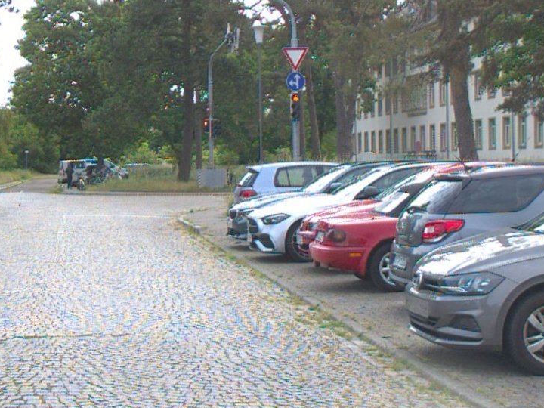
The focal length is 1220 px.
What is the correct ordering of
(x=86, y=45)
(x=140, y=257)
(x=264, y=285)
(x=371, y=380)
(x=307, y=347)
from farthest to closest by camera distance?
(x=86, y=45)
(x=140, y=257)
(x=264, y=285)
(x=307, y=347)
(x=371, y=380)

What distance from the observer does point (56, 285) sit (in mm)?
14801

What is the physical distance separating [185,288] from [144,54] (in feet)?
167

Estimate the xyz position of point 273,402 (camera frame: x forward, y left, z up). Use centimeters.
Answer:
(802, -1, -123)

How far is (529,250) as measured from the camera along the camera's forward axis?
946 cm

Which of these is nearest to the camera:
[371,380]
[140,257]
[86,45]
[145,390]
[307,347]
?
[145,390]

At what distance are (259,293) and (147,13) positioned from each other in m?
55.6

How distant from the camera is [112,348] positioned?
9831 millimetres

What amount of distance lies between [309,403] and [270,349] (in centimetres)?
233

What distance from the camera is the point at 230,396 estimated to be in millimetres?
8087

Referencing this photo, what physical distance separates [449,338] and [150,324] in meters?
3.24

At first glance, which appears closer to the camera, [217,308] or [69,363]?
[69,363]

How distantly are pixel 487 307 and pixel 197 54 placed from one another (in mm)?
58800

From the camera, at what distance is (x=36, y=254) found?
20.2 m

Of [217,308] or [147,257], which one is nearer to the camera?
[217,308]

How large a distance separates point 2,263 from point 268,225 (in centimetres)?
423

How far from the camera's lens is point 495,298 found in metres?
9.38

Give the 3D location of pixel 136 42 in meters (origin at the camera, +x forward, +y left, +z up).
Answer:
(64.59, 7.20, 8.22)

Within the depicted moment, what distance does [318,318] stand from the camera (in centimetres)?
1283

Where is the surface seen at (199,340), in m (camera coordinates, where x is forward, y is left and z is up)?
(10.63, 0.63, -1.13)

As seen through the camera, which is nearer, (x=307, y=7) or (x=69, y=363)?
(x=69, y=363)

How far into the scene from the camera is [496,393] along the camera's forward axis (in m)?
8.55

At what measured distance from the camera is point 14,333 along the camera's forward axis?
10.7m
